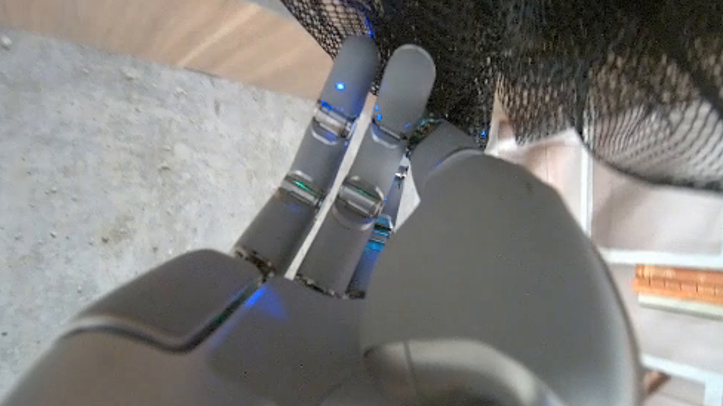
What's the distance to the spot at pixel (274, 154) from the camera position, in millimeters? 521mm
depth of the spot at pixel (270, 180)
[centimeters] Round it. 52cm
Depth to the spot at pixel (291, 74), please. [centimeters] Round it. 43cm
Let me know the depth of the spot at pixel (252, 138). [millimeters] 499mm
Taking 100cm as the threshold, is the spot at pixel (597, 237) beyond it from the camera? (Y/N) N
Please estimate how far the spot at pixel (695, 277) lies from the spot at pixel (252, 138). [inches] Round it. 26in
